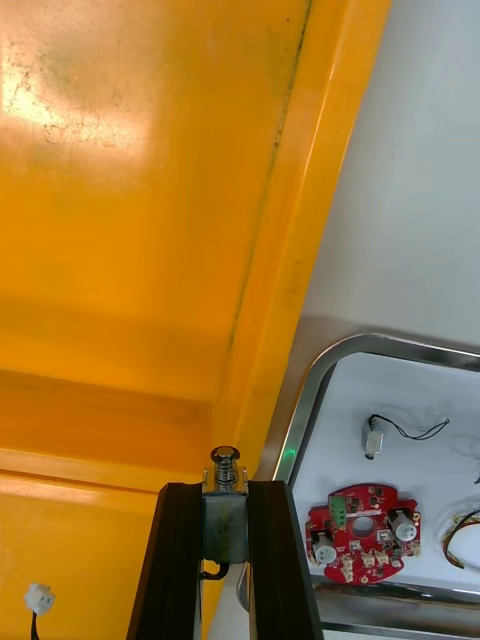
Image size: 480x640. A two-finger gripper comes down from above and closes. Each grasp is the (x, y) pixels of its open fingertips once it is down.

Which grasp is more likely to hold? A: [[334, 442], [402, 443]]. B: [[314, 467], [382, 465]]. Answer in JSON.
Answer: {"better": "A", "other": "misses"}

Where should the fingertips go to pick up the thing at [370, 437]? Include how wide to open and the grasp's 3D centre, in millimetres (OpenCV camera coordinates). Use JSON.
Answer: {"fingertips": [[348, 439], [391, 438]], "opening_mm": 32, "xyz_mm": [102, 94, 286]}

